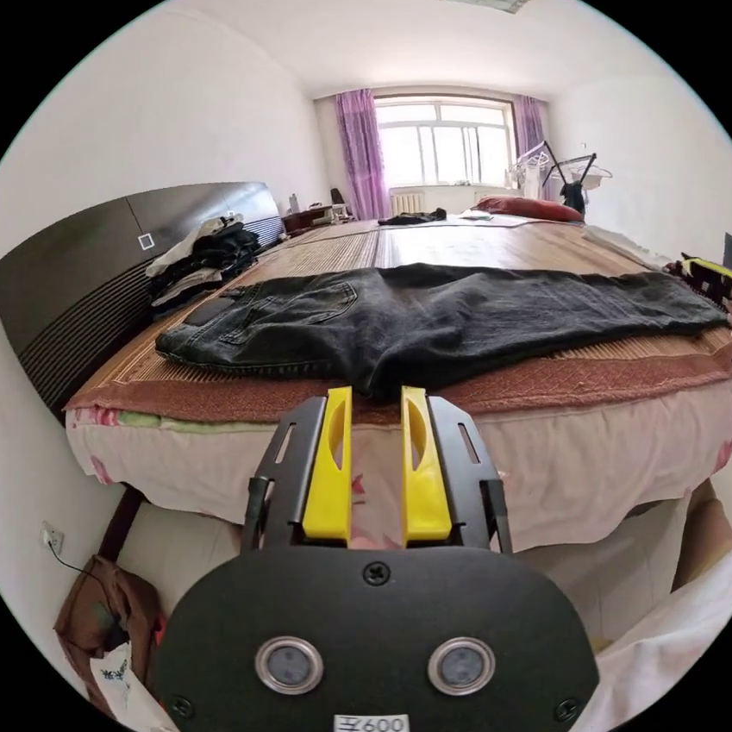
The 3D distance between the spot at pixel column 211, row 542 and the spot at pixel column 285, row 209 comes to 3940 mm.
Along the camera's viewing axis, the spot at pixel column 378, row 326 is 390 mm out.
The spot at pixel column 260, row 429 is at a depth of 310 mm.
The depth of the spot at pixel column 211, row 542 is 816 mm.
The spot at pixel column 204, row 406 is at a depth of 349 mm.
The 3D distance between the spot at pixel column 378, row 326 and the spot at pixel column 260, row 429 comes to 237 mm.
